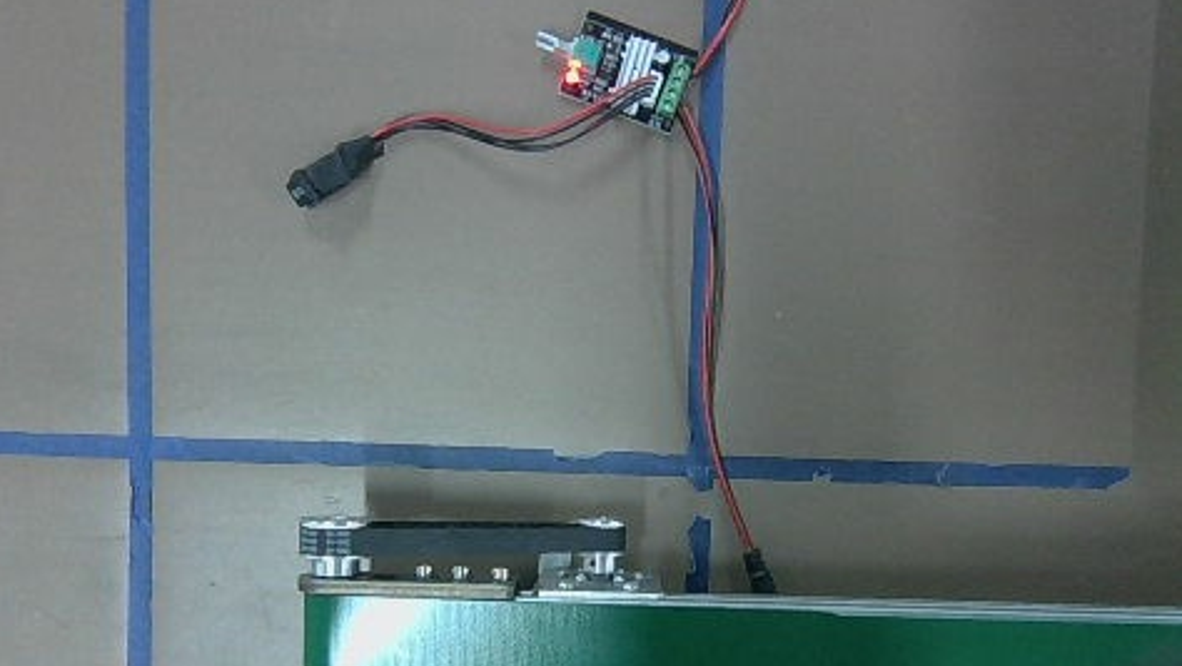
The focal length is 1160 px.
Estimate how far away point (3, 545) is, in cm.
49.9
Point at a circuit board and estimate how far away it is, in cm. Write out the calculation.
Location: (609, 51)
Edge pixels: (569, 50), (684, 94)
Apparent size = √((684 − 569)² + (94 − 50)²) = 123 px
Physical size ≈ 5.1 cm
Distance from the camera = focal length × physical size ÷ apparent size = 1160 × 5.1 ÷ 123 = 48.1 cm
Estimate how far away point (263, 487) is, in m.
0.50
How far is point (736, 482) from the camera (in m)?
0.50
